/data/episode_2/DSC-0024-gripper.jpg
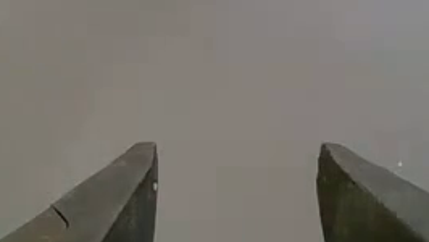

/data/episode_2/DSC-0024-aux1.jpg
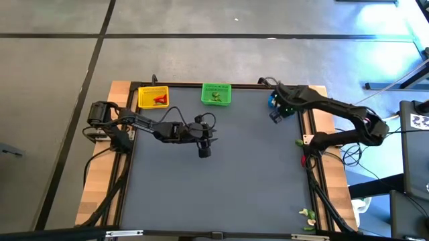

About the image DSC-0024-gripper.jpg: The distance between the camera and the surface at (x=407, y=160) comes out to 0.197 meters.
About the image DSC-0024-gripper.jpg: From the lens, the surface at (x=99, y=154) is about 0.220 meters away.
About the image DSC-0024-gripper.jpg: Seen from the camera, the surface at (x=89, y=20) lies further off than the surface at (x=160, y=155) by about 0.047 meters.
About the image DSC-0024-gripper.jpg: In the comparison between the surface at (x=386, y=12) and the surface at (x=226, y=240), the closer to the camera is the surface at (x=226, y=240).
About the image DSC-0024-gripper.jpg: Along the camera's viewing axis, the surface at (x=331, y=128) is 0.209 meters out.
